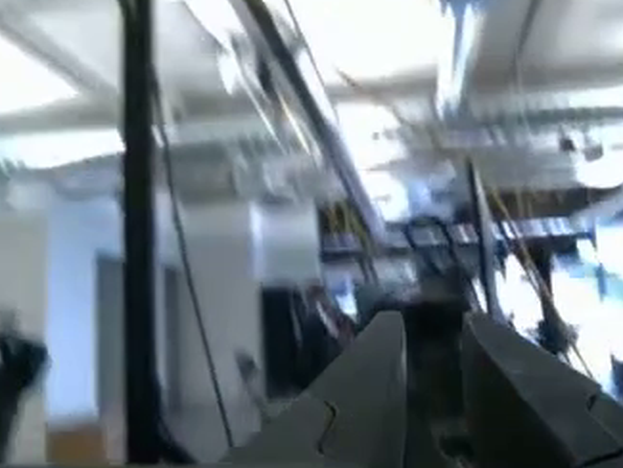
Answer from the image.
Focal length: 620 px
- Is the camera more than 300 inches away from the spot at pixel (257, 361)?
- Nope.
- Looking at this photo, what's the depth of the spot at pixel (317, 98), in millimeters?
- 3116 millimeters.
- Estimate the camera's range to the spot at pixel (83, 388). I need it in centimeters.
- 446.7 centimeters.
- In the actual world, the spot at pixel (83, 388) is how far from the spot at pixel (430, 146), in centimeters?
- 304.2 centimeters.
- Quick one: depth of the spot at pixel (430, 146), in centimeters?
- 480.1 centimeters.
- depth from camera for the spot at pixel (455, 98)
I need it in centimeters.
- 410.1 centimeters.
